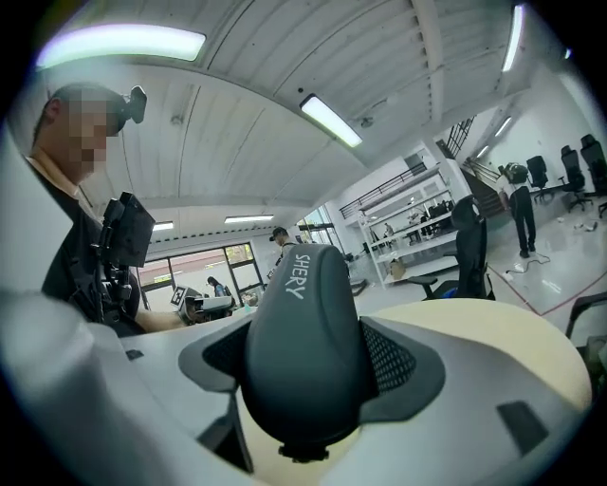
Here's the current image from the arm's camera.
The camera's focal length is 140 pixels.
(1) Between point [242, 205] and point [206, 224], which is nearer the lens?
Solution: point [242, 205]
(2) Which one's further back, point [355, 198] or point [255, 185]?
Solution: point [355, 198]
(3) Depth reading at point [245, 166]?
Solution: around 6.6ft
